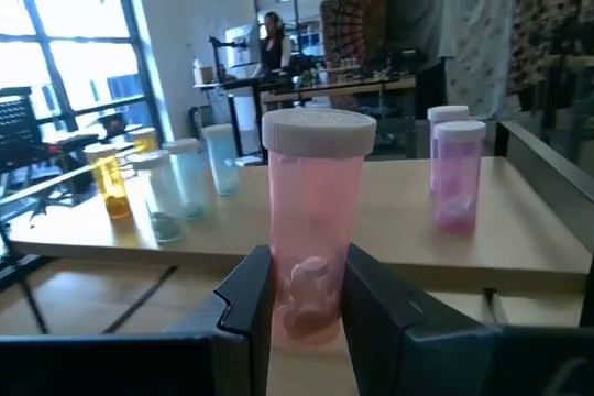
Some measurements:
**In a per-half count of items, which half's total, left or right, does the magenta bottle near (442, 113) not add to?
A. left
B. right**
A

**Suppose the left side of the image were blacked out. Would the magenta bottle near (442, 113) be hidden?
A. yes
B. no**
B

